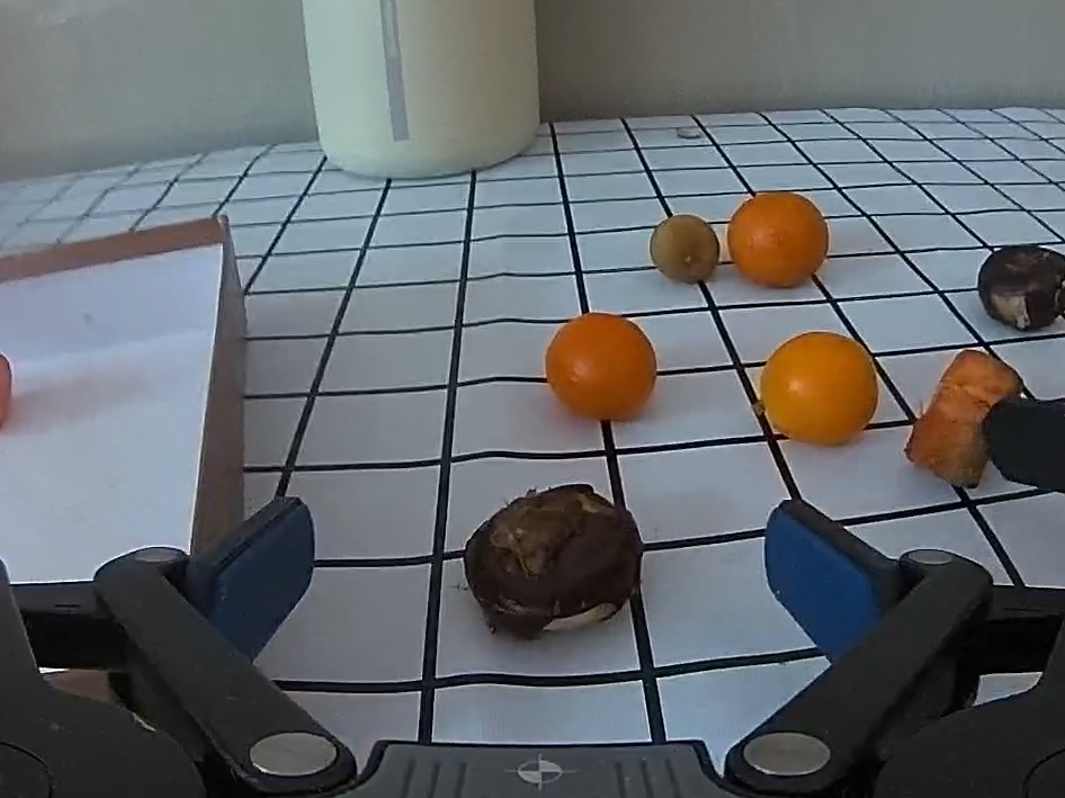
I'm about to grab the dark brown fruit @ (556,561). How wide is it, in mm? Use a full sentence.
Edge to edge, the dark brown fruit @ (556,561) spans 41 mm.
Distance between the dark brown fruit @ (556,561) and the small brown fruit @ (688,250) please
I need it in mm. Use a full sentence.
A straight line from the dark brown fruit @ (556,561) to the small brown fruit @ (688,250) would be 175 mm long.
